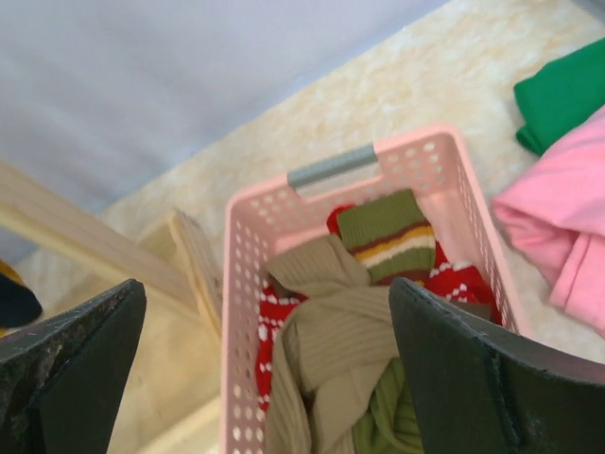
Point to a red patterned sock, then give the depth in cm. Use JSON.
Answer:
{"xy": [462, 284], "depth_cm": 32.4}

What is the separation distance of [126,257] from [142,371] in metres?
0.179

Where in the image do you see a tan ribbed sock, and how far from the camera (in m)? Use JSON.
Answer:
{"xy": [331, 331], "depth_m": 0.322}

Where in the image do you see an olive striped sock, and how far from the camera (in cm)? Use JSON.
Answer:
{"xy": [383, 232], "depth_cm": 36.6}

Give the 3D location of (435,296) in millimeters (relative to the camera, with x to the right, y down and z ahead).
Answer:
(39, 21, 124)

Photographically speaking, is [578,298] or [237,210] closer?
[578,298]

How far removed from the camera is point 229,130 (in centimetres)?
56.9

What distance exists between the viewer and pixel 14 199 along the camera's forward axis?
251 mm

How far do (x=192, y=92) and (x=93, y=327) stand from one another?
48.0cm

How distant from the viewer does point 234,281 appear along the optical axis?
0.354 metres

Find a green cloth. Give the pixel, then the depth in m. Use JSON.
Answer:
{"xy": [596, 90], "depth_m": 0.346}

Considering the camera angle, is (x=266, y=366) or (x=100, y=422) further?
(x=266, y=366)

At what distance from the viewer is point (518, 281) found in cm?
33.1

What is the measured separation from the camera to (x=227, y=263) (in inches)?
13.91

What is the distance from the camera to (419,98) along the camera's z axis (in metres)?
0.455

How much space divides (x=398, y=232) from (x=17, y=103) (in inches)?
18.88

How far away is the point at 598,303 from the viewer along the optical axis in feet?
0.933

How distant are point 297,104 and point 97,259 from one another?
13.14 inches

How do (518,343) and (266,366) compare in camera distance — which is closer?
(518,343)

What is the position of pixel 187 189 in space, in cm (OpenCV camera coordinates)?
(-15.7, -5.1, 55.0)

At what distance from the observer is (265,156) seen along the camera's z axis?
516 millimetres
